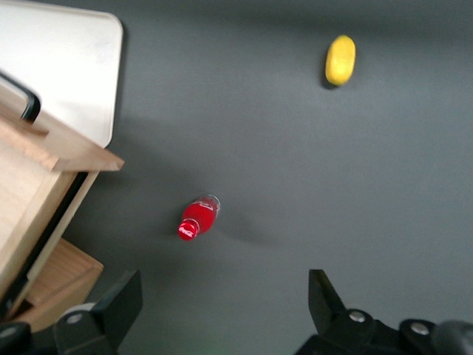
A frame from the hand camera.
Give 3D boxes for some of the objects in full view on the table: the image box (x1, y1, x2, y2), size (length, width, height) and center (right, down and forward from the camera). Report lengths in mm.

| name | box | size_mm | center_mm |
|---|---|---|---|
| red bottle | [178, 195, 220, 240] | [48, 42, 188] | [-57, 59, 496] |

